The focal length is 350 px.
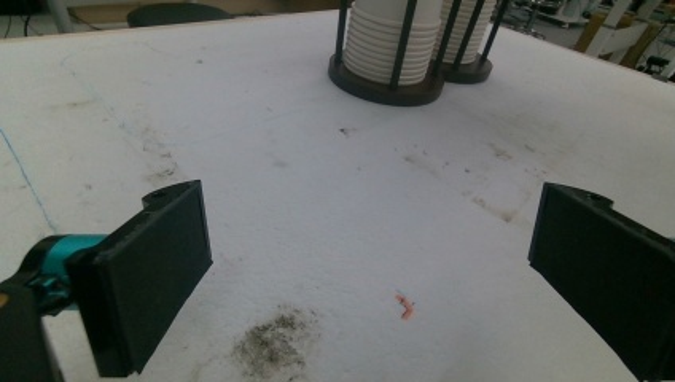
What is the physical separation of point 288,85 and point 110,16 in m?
1.90

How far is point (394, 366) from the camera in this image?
124 millimetres

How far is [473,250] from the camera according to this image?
0.17 meters

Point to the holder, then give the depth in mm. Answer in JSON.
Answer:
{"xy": [382, 88], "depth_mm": 285}

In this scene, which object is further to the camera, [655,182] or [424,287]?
[655,182]

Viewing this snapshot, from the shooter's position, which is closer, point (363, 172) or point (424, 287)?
point (424, 287)

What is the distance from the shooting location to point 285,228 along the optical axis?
16.7cm

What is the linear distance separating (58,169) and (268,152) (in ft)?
0.35

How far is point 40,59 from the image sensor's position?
0.867ft

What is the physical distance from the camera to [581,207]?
0.08 meters

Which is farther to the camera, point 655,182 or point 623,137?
point 623,137

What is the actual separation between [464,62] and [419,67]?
97mm

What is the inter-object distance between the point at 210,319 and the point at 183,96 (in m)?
0.18

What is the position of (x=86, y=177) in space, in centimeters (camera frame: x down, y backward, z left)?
(-0.7, -17.4, 12.8)

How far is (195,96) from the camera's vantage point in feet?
0.83

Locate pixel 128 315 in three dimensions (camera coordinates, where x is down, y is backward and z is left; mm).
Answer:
(22, -61, 37)

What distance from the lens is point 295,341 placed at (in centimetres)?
12.5

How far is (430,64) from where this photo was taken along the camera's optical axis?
34.2cm
